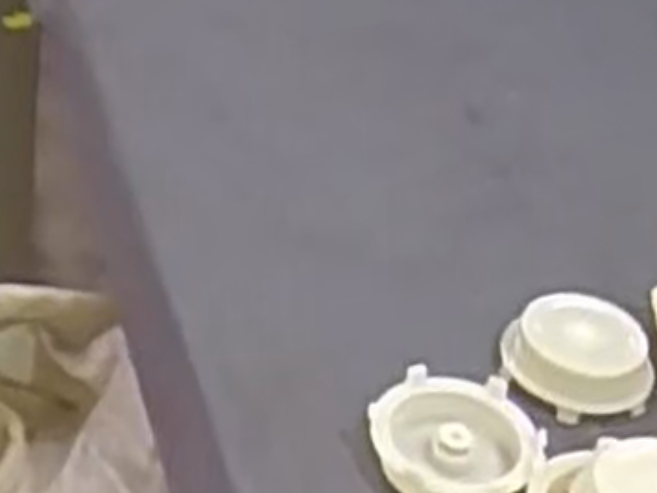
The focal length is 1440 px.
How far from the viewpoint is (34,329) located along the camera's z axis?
698 mm

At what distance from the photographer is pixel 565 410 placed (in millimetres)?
548

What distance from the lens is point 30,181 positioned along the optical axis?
183.1 cm

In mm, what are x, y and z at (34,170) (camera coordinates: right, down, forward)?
(-373, -96, 1823)

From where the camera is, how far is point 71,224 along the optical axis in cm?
181.9

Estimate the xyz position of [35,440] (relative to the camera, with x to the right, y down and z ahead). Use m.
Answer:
(-0.146, 0.096, 0.728)

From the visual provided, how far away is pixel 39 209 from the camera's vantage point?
6.003ft

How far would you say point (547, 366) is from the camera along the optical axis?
1.803 feet

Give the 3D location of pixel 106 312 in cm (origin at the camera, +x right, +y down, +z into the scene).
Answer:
(-10.6, 3.1, 68.8)

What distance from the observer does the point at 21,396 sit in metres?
0.743

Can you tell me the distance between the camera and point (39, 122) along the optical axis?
1798 millimetres

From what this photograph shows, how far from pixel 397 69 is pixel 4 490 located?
0.497m

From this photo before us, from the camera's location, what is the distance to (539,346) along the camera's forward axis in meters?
0.552
